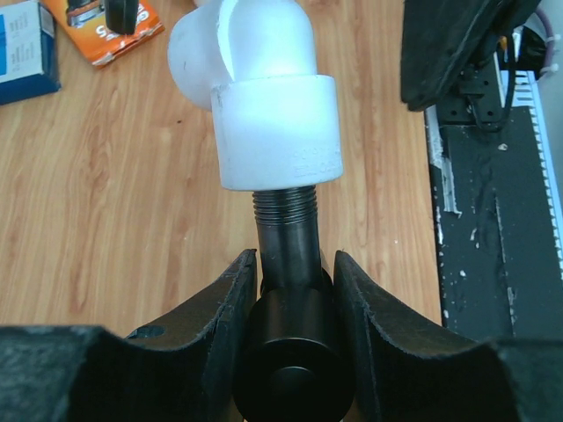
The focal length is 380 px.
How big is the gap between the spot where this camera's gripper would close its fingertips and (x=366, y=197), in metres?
0.268

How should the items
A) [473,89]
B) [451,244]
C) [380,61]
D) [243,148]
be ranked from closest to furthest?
1. [243,148]
2. [451,244]
3. [473,89]
4. [380,61]

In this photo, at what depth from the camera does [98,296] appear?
386 mm

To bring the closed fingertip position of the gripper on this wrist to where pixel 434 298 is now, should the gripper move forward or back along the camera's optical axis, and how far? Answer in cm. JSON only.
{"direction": "forward", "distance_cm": 21.5}

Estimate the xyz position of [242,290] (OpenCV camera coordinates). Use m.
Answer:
(-0.010, 0.021, 0.100)

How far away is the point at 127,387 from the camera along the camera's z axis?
3.1 centimetres

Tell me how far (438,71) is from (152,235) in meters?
0.351

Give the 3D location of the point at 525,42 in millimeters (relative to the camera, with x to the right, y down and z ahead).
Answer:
(296, -204, 445)

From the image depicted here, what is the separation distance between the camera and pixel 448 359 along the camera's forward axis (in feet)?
0.105

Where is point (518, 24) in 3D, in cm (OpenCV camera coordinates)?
(22.9, -18.1, 35.5)

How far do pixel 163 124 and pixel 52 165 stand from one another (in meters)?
0.131

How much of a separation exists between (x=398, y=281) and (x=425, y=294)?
0.028m

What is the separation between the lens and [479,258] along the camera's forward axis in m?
0.370

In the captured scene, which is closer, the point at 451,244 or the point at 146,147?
the point at 451,244

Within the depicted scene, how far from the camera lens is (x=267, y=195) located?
0.107 metres

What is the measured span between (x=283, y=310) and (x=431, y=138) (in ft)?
1.258

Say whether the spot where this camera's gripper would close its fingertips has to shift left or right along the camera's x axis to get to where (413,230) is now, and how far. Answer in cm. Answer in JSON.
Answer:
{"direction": "right", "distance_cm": 13.0}

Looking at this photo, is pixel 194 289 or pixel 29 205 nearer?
pixel 194 289

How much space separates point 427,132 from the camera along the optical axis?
423 mm

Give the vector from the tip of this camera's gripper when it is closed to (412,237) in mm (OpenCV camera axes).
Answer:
(129, 9, 236)

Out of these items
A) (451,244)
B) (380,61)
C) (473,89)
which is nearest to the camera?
(451,244)

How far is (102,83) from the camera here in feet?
1.531

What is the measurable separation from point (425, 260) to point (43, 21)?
521 mm

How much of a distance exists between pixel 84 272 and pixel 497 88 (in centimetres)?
49.1

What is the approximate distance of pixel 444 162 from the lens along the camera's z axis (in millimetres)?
406

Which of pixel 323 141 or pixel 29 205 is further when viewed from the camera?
pixel 29 205

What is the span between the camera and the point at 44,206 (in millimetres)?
421
